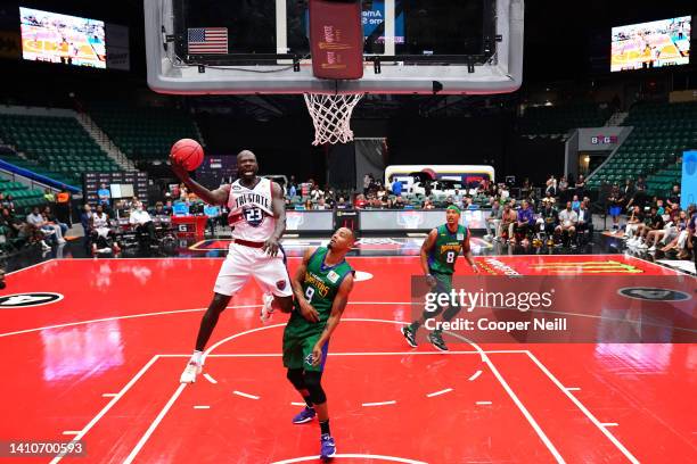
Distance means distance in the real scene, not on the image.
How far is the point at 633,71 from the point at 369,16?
25.9 m

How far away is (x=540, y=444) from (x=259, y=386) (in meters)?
2.91

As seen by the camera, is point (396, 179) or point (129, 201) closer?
point (129, 201)

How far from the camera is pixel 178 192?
23578mm

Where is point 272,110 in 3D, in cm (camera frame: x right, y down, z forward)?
(-439, -702, 3262)

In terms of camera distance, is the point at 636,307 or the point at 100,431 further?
the point at 636,307

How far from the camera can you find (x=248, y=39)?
8438 mm

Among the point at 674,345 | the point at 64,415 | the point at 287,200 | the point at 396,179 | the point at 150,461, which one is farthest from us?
the point at 396,179

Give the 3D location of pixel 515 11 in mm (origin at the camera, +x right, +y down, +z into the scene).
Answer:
(2457, -3246, 8297)

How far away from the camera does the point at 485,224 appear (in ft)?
64.4

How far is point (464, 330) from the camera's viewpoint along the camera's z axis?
820 centimetres

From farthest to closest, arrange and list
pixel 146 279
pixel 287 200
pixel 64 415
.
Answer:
1. pixel 287 200
2. pixel 146 279
3. pixel 64 415

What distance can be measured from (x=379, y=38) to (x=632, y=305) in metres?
6.11

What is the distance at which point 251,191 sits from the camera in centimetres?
511

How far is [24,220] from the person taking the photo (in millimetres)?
18312

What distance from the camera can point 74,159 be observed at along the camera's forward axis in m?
25.8

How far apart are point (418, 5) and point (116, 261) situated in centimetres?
992

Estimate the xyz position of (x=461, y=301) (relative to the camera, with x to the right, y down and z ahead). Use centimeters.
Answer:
(195, 121, 971)

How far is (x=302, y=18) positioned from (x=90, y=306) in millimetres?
5969

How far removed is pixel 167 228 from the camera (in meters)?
17.6

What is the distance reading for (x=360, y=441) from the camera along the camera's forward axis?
4.86m

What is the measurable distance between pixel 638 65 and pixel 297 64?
26521 mm

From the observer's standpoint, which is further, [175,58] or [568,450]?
[175,58]
